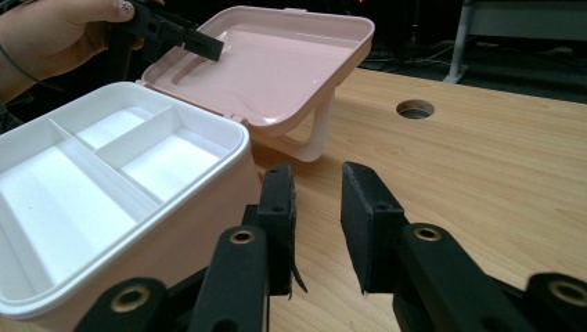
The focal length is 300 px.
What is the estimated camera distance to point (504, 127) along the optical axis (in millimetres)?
360

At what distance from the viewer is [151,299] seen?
0.176 ft

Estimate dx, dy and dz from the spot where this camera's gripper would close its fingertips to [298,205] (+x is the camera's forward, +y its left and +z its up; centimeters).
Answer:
(21.2, 0.3, -3.6)

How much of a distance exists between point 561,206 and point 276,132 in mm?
267

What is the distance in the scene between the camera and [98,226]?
20.2cm

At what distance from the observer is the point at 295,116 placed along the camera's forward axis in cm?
24.4

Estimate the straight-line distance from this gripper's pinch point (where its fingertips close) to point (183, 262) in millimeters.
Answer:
126

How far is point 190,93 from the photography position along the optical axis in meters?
0.314

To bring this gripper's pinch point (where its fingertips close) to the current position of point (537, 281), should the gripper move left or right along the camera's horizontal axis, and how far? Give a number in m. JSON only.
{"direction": "right", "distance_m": 0.038}

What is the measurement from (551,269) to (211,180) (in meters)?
0.268

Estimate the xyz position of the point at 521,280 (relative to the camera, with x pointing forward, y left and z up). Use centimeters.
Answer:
(23.2, -17.7, -8.9)

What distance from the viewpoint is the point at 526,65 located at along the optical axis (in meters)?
1.635

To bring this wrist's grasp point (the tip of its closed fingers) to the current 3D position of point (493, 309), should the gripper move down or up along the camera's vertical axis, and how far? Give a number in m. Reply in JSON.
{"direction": "down", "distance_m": 0.016}

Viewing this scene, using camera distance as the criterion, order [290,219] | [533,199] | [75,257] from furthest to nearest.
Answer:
[533,199]
[75,257]
[290,219]

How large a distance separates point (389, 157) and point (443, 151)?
61 mm

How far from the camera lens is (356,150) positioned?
1.227 feet

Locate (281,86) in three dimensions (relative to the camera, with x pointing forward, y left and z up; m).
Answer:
(0.298, 0.011, 0.078)

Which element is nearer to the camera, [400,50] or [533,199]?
[533,199]

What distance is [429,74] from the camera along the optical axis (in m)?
1.737

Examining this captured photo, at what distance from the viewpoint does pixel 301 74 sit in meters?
0.306

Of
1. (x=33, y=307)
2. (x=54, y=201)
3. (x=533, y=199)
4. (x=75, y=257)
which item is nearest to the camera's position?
(x=33, y=307)

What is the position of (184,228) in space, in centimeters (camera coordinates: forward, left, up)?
(18.3, 6.6, -3.9)

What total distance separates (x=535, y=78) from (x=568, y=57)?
0.290 m

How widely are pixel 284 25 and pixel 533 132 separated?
317mm

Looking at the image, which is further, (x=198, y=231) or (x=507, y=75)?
(x=507, y=75)

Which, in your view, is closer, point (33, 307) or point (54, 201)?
point (33, 307)

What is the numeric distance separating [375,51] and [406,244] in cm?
215.6
